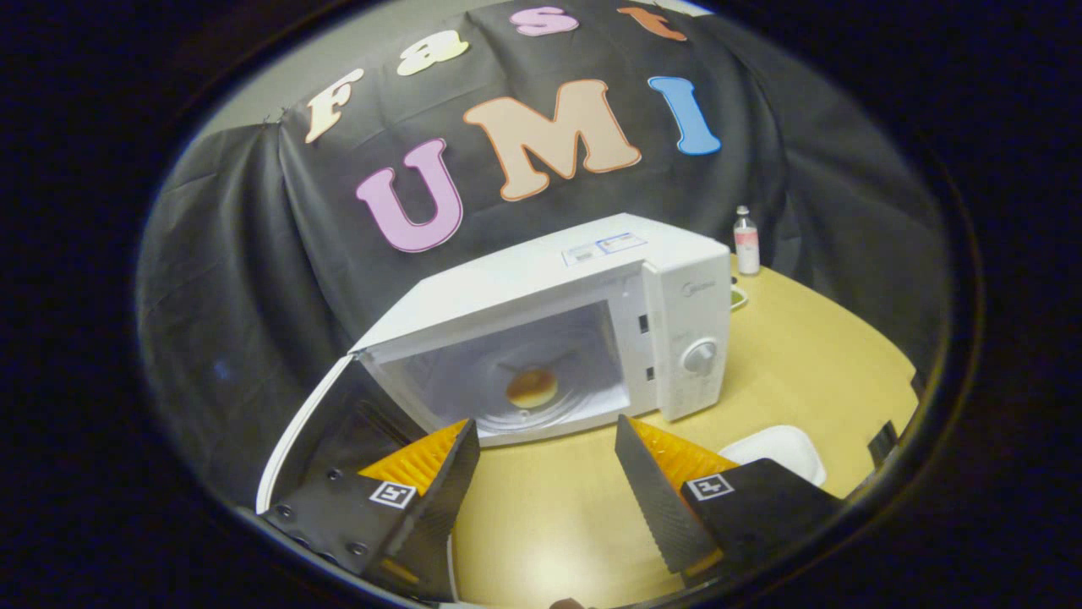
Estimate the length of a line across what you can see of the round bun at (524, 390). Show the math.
Real size ≈ 8.2 cm
Opposite edges: (506, 397), (556, 380)
Apparent size = √((556 - 506)² + (397 - 380)²) = 53 px
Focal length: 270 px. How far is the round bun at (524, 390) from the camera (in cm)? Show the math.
Distance = focal length × real size / apparent size = 270 × 8.2 / 53 = 41.8 cm
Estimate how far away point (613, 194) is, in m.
0.567
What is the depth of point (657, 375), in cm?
28.2
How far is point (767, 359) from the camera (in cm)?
31.2
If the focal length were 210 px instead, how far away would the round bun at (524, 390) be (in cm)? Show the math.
Distance = focal length × real size / apparent size = 210 × 8.2 / 53 = 32.5 cm
